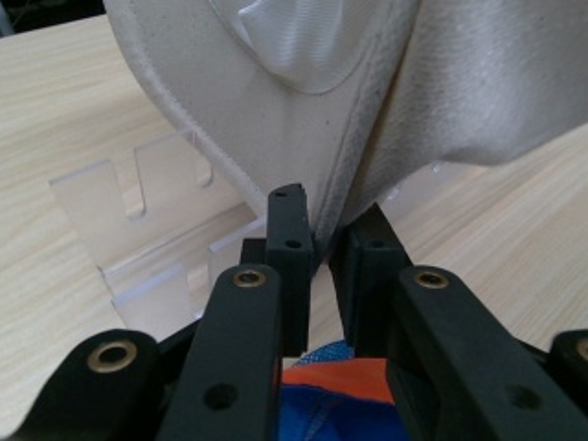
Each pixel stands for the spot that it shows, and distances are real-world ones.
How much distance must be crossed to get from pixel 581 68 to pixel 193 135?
0.465 feet

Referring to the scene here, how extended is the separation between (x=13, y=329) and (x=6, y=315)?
10mm

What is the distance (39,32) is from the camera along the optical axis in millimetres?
367

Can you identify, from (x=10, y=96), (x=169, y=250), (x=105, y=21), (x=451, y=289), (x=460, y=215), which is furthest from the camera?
(x=105, y=21)

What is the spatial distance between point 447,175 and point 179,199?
183 mm

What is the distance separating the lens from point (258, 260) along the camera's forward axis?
0.310 ft

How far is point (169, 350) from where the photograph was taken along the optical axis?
6.9 centimetres

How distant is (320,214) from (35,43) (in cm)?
38.6

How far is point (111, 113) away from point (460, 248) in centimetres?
26.3

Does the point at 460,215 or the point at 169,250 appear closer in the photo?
the point at 169,250

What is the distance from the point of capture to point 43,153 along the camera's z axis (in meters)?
0.264

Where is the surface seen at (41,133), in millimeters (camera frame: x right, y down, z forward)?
(-178, -62, 277)

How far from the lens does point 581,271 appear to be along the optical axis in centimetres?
23.6

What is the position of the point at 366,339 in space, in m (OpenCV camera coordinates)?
(0.016, 0.027, 0.090)

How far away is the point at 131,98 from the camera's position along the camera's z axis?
31.0 cm

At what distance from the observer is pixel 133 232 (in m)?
0.206

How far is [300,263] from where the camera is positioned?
0.276 ft

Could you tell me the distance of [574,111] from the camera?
87 millimetres

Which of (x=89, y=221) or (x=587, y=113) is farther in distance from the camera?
(x=89, y=221)

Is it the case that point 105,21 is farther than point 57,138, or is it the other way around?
point 105,21

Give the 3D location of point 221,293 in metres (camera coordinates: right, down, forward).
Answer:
(-0.013, 0.013, 0.073)

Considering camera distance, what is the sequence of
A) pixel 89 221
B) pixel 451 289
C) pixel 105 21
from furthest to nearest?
pixel 105 21 > pixel 89 221 > pixel 451 289

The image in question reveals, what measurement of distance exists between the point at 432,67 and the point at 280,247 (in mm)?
46
